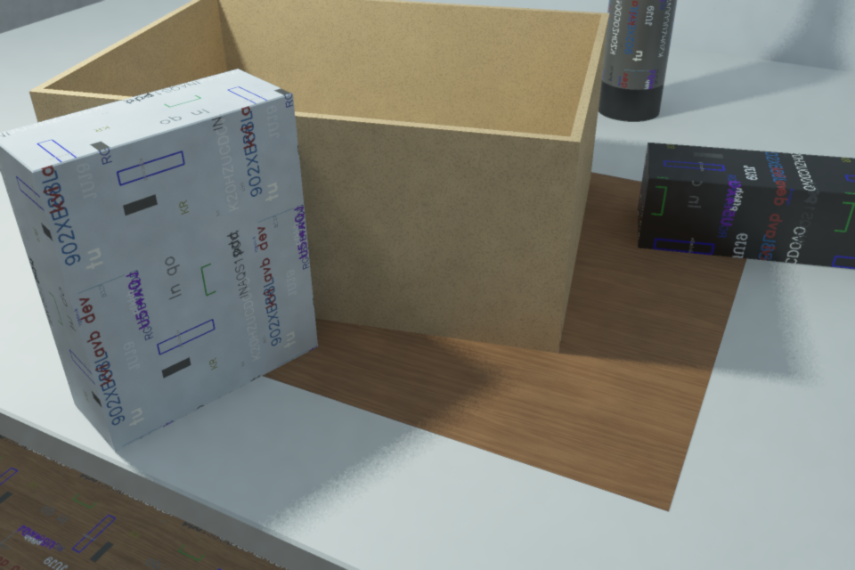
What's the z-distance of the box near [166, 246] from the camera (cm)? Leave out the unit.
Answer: 50
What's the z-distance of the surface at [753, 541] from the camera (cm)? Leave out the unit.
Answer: 47
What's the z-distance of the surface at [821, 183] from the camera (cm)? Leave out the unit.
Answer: 70
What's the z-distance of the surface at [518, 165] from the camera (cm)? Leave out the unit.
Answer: 54
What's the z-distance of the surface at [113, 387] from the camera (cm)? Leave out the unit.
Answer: 51
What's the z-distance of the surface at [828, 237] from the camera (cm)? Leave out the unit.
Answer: 70
